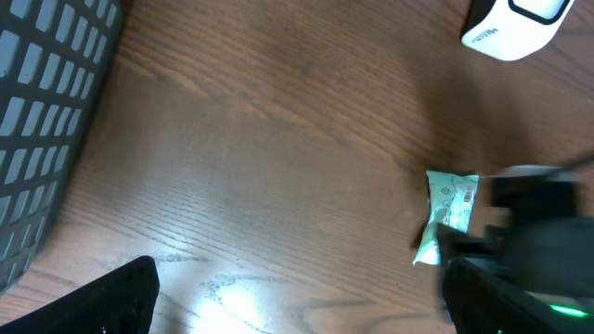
> What distance is there between the point at (352, 68) and the point at (376, 106)? Report lengths in centimetres.
5.7 cm
> What distance is there between the point at (169, 308) and the point at (18, 147)? Report lengths in centimetres.
23.8 cm
> What distance is there between the point at (176, 240) and the point at (479, 174)? Report lengths in centimetres.
41.2 cm
> Is the point at (352, 68) at less than 20 cm from the camera? Return a boolean.
false
> The point at (343, 99) is how far from the camera? Report lengths in centimetres.
37.9 cm
> Give me the depth of the point at (169, 308). Report lengths in centimetres.
35.8 cm
> Tell me how far into the scene the point at (479, 174) sits, measured from the camera. Report lengths in centimetres.
42.3 cm
